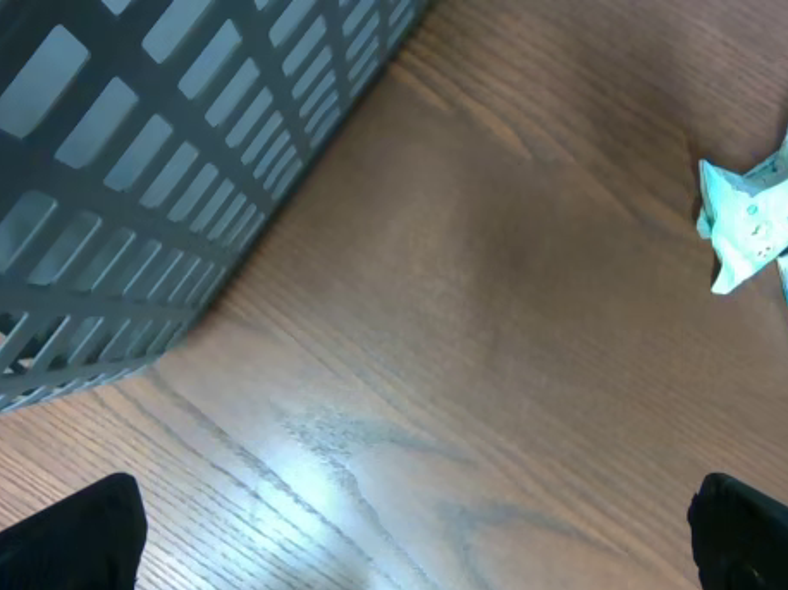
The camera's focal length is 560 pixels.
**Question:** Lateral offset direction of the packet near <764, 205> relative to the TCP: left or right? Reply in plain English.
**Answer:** I'd say right.

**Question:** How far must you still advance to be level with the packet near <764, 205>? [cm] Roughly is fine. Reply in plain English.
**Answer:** 23 cm or so.

